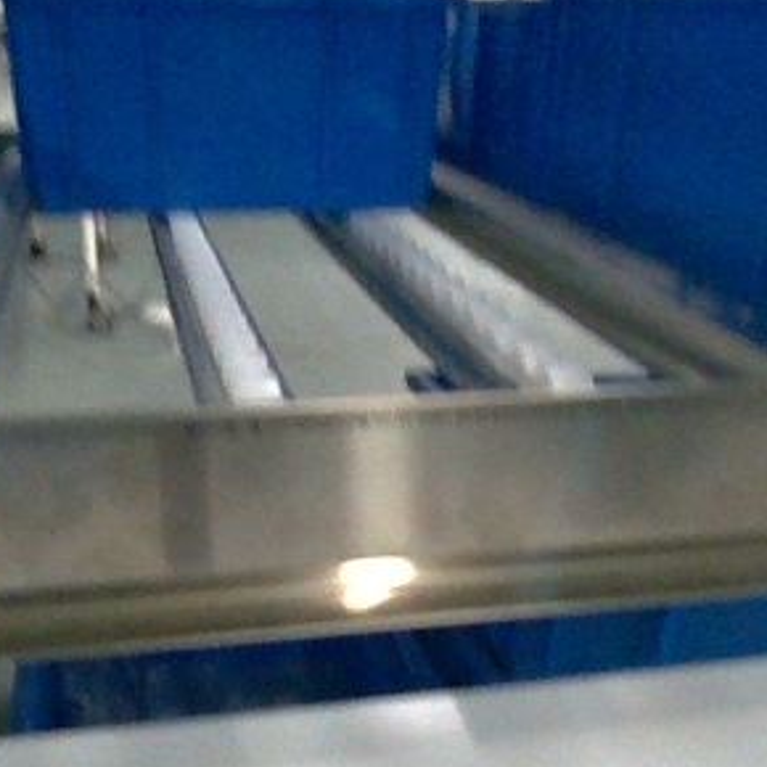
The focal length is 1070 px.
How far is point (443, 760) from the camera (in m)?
0.481
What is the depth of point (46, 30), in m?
0.762
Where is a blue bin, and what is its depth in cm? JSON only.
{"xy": [165, 96], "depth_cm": 79.5}
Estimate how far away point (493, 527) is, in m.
0.423
